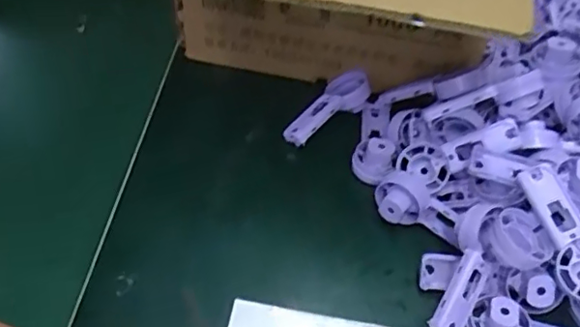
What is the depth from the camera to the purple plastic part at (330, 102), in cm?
51.0
